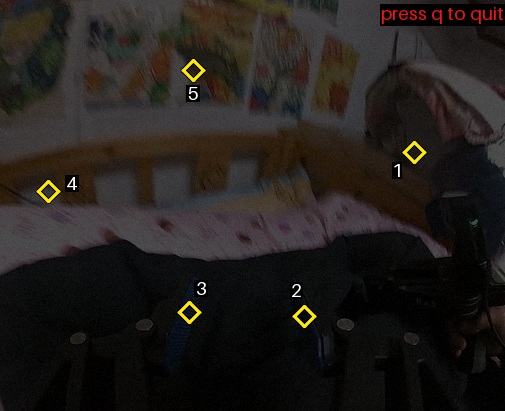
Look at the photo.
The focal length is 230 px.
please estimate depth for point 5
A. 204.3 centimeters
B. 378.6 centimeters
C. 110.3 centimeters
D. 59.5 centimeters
D
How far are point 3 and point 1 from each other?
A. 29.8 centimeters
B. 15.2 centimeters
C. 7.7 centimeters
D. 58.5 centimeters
D
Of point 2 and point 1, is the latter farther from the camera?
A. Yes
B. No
A
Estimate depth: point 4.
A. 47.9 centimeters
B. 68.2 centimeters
A
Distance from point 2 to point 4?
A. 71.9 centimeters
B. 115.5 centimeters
A
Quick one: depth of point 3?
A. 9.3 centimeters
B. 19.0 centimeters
A
